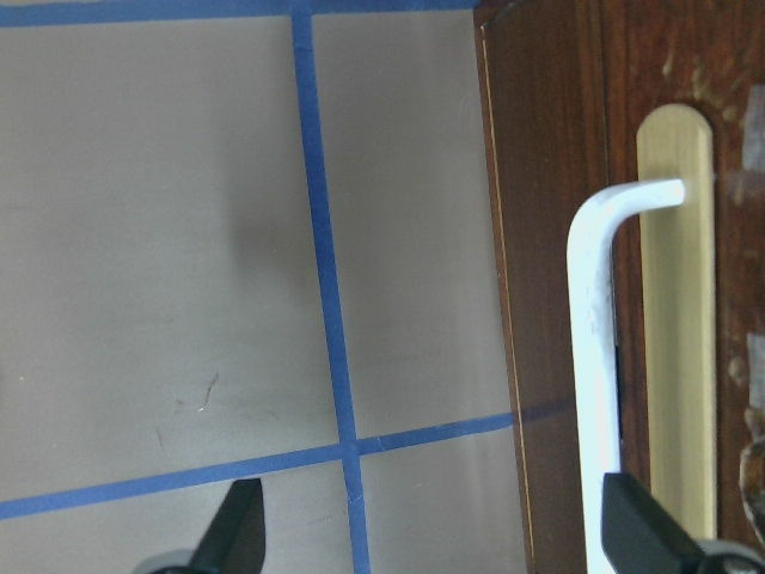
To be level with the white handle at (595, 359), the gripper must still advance 1 centimeter.
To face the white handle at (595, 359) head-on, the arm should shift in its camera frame up.
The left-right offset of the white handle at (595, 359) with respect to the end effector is 5 centimeters to the right.
